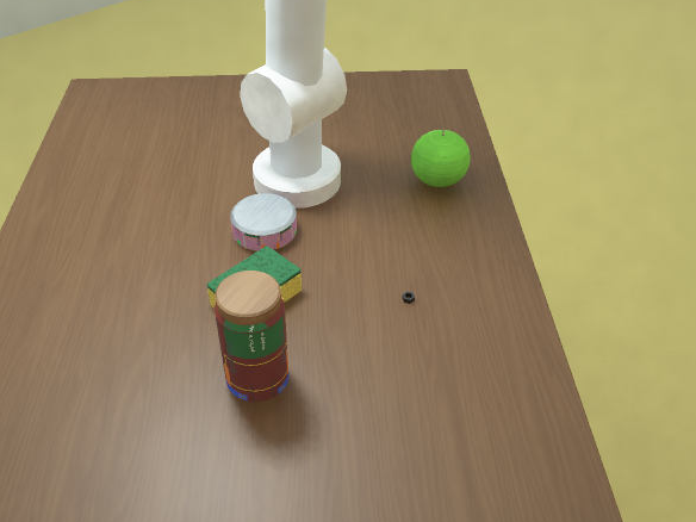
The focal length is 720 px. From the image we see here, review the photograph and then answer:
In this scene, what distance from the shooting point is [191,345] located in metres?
0.80

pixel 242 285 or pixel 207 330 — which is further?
pixel 207 330

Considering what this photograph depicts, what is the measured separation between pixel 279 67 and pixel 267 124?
3.11 inches

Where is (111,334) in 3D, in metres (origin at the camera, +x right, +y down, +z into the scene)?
(-0.271, 0.084, 0.807)

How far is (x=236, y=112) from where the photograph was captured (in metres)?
1.16

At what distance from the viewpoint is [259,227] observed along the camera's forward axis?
0.90 meters

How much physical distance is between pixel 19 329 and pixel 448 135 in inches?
23.56

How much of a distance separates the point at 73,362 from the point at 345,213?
0.40 metres

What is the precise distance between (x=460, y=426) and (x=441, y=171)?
0.38 meters

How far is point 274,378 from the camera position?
722mm

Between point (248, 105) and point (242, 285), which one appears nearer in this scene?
point (242, 285)

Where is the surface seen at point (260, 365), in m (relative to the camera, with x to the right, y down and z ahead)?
(-0.086, 0.102, 0.697)

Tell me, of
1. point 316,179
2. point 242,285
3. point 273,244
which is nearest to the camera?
point 242,285

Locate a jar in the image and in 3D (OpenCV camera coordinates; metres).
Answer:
(253, 335), at (-0.089, 0.070, 0.666)

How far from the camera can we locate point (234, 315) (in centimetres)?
65.4

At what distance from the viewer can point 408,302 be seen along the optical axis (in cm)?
84.9

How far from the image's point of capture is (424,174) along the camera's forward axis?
0.98 m

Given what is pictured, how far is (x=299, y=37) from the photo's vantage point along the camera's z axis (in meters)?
0.83

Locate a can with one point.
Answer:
(263, 222)
